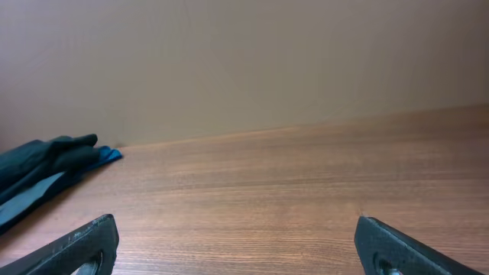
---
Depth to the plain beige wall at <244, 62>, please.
56.3 centimetres

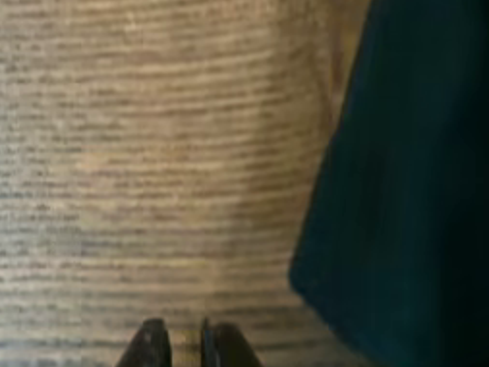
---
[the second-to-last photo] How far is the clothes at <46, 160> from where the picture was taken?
53.1 centimetres

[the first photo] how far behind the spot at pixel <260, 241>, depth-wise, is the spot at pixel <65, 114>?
39.0 centimetres

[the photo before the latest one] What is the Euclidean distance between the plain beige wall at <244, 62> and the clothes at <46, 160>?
48.4 centimetres

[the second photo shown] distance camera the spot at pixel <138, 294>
10.7 centimetres

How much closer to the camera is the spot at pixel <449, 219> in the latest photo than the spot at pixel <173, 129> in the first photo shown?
57.8 centimetres

